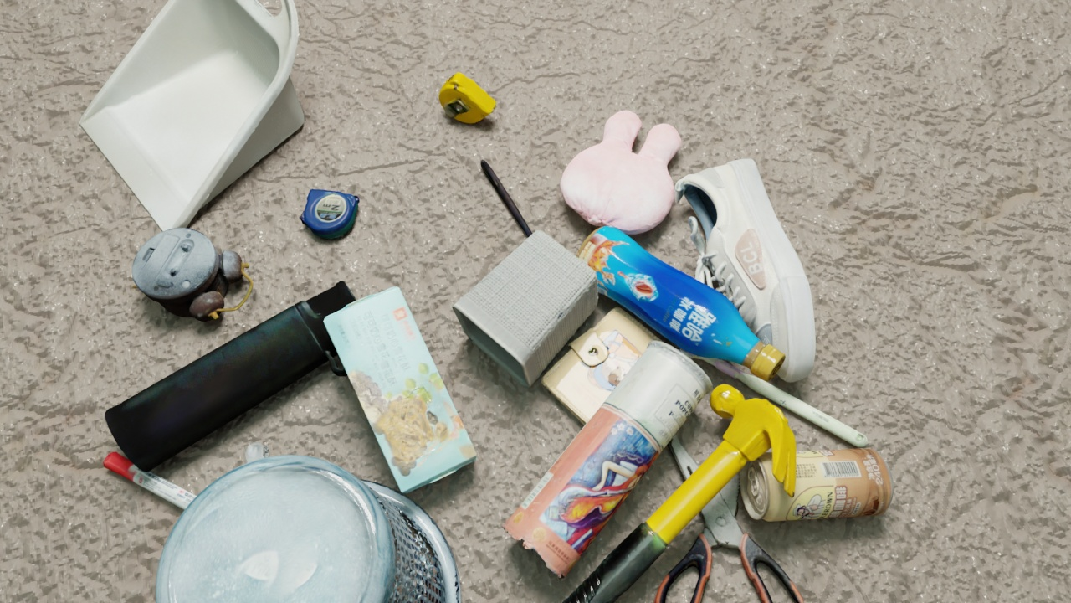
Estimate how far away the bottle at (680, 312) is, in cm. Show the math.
Edges: (580, 247), (779, 369)
Actual size across the line of sight ≈ 22.2 cm
Size in the image = sqrt((779 - 580)^2 + (369 - 247)^2) = 233 px
Focal length ≈ 770 px
Distance = focal length * actual size / size in the image = 770 * 22.2 / 233 = 73.4 cm
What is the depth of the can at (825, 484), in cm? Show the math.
Edges: (740, 488), (891, 481)
Actual size across the line of sight ≈ 13.1 cm
Size in the image = sqrt((891 - 740)^2 + (488 - 481)^2) = 151 px
Distance = focal length * actual size / size in the image = 770 * 13.1 / 151 = 66.8 cm
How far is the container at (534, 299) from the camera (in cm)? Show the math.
Edges: (572, 252), (486, 354)
Actual size across the line of sight ≈ 12.8 cm
Size in the image = sqrt((572 - 486)^2 + (354 - 252)^2) = 133 px
Distance = focal length * actual size / size in the image = 770 * 12.8 / 133 = 74.1 cm
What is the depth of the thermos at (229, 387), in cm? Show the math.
Edges: (106, 424), (354, 298)
Actual size across the line of sight ≈ 26.3 cm
Size in the image = sqrt((354 - 106)^2 + (424 - 298)^2) = 278 px
Distance = focal length * actual size / size in the image = 770 * 26.3 / 278 = 72.8 cm
